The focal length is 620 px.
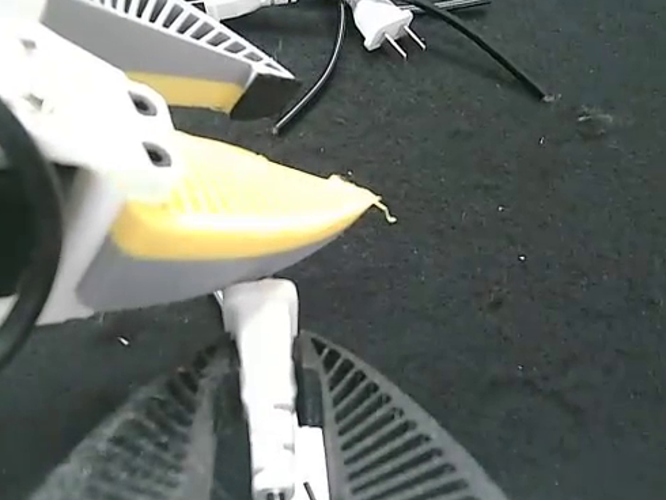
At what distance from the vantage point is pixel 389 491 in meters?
0.084

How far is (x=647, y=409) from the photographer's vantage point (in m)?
0.224

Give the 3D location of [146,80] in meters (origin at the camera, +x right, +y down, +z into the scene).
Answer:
(-0.039, -0.035, 0.130)

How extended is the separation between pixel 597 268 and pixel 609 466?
7.7 centimetres

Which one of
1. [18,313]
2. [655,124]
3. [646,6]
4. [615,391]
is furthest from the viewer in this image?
[646,6]

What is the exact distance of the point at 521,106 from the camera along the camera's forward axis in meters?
0.281

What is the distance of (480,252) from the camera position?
240 mm

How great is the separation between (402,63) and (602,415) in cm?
16.6

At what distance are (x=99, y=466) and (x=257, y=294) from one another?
0.133 ft

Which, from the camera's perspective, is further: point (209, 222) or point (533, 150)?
point (533, 150)

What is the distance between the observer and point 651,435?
219 millimetres

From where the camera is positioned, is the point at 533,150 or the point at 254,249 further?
the point at 533,150

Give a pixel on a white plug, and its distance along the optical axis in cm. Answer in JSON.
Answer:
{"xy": [261, 326], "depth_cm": 11.2}

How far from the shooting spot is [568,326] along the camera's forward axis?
233 mm

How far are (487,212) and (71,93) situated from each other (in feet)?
0.628

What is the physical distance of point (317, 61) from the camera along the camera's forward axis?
0.267 meters

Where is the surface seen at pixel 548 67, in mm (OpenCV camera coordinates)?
(101, -86, 297)

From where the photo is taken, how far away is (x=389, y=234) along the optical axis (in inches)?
9.27
